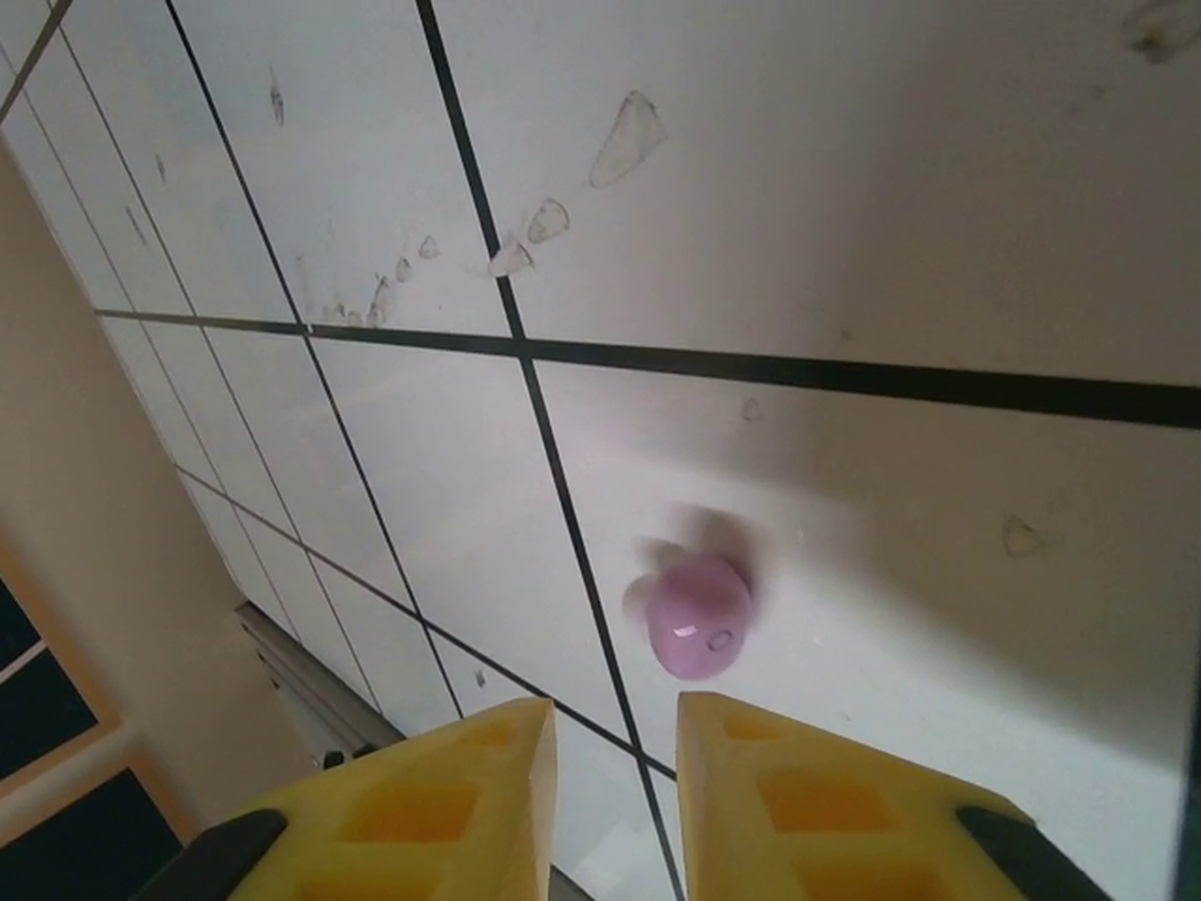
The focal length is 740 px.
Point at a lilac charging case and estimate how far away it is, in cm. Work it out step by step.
Location: (699, 610)
Edges: (698, 556), (698, 678)
Size in the image = 678 - 556 = 122 px
Physical size ≈ 1.9 cm
Distance from the camera = focal length * physical size / size in the image = 740 * 1.9 / 122 = 11.5 cm
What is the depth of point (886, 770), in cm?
6.9
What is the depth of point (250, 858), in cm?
5.7
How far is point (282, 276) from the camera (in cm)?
19.7
